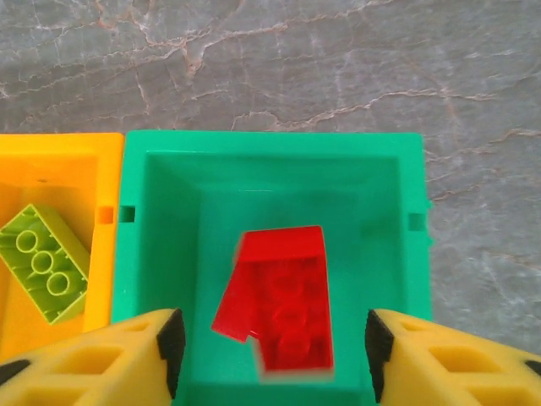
Is the red brick at (283, 297) or is the spot at pixel (374, 144) the farther one from the camera?
(A) the spot at pixel (374, 144) (B) the red brick at (283, 297)
Answer: (B)
The spot at pixel (234, 331) closer than the green bin at (135, 254)?
(A) Yes (B) No
Answer: (B)
Estimate the distance that separates the spot at pixel (302, 147) and the green bin at (135, 254).
(A) 1.4 inches (B) 6.5 inches (C) 13.8 inches (D) 3.0 inches
Answer: (D)
Would you say the spot at pixel (379, 355) is behind the spot at pixel (338, 123), depth-wise, from the camera's view?
(A) Yes (B) No
Answer: (B)
For the log: distance between the spot at pixel (379, 355) and the red brick at (283, 297)?
(A) 6.5 inches (B) 3.0 inches
Answer: (B)
The spot at pixel (418, 232) and the spot at pixel (241, 362): which one is nearer to the camera?
(A) the spot at pixel (418, 232) (B) the spot at pixel (241, 362)
Answer: (A)
I'd like to know the distance between the spot at pixel (241, 362) and the spot at pixel (338, 123).
(A) 6.2 inches (B) 3.3 inches
Answer: (A)
